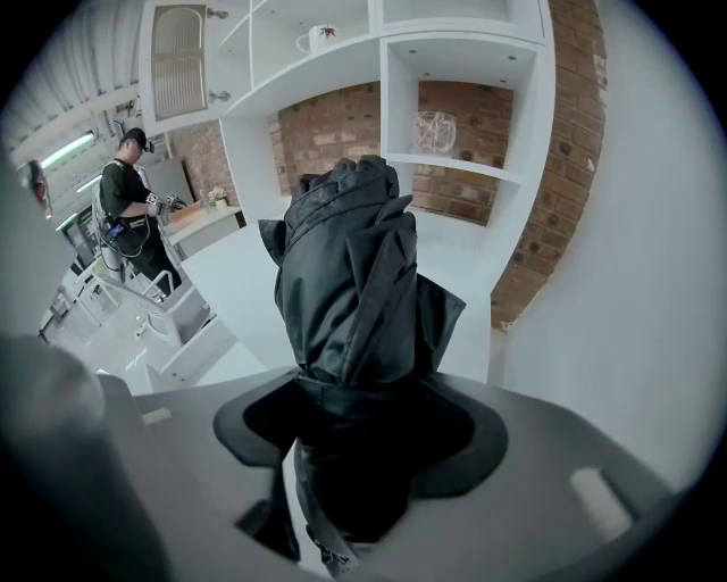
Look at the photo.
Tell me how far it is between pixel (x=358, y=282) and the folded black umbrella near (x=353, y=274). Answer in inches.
0.2 in.
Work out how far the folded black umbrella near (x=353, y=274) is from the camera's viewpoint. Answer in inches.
3.3 in.
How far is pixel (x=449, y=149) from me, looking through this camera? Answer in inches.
12.3 in.
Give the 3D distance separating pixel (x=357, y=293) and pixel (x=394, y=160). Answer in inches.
15.4 in.
